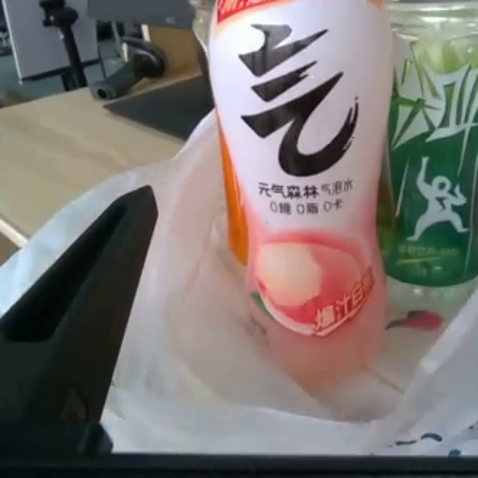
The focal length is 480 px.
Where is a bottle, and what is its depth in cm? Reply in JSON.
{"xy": [301, 75], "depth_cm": 14.1}
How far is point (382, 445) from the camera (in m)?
0.165
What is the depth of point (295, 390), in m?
0.202
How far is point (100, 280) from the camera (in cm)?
8.8
